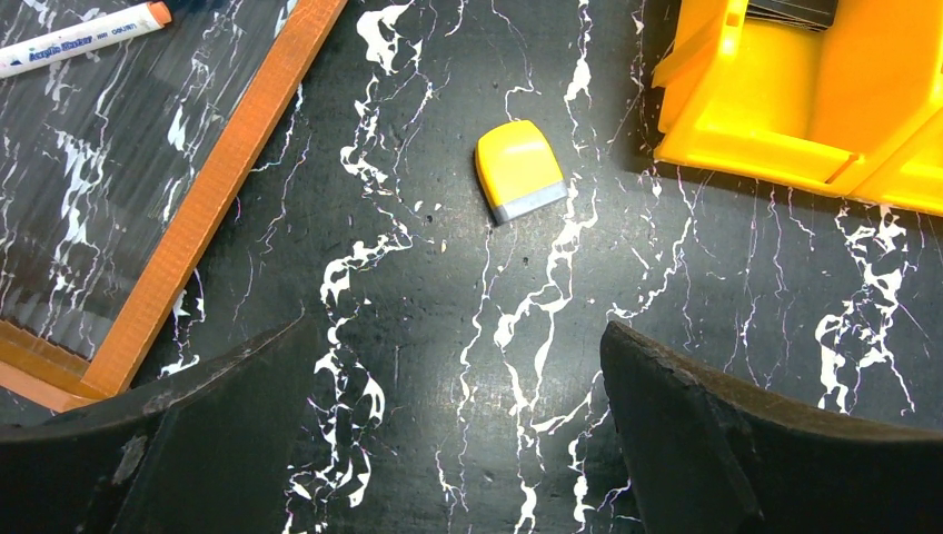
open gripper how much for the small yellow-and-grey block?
about 44 mm
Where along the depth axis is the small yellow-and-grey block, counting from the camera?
about 273 mm
